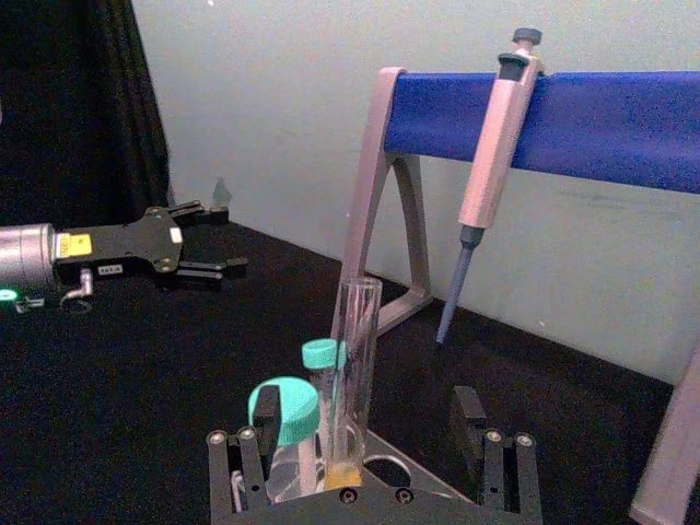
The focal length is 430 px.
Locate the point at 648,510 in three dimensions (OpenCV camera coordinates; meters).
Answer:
(0.192, 0.158, 0.274)

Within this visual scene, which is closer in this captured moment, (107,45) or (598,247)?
(598,247)

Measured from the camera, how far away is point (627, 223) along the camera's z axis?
39.2 cm

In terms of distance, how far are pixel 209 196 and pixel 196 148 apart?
0.324ft

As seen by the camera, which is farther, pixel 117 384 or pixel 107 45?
pixel 107 45

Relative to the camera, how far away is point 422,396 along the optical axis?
392mm

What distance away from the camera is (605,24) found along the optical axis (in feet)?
1.169

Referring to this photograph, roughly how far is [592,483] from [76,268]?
1.396 ft

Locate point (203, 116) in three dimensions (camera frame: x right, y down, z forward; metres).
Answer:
(-0.271, -0.277, 0.810)

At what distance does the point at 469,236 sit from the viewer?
1.046 feet

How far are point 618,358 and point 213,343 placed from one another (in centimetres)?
41.9

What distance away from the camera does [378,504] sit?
0.099 metres

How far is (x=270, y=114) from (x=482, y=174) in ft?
1.543

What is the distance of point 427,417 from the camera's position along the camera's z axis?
0.368 meters

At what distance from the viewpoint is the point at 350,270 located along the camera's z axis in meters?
0.425

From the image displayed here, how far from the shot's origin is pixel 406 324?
0.504 m

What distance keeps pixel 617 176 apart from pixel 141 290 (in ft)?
1.810

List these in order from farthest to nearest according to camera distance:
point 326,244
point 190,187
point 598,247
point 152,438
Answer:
point 190,187
point 326,244
point 598,247
point 152,438

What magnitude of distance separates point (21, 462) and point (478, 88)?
448mm

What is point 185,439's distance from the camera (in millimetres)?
338

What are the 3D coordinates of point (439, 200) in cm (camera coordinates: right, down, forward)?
(11.1, -7.5, 52.2)

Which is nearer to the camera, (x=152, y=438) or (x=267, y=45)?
(x=152, y=438)

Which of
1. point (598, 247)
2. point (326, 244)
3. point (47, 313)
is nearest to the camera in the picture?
point (598, 247)
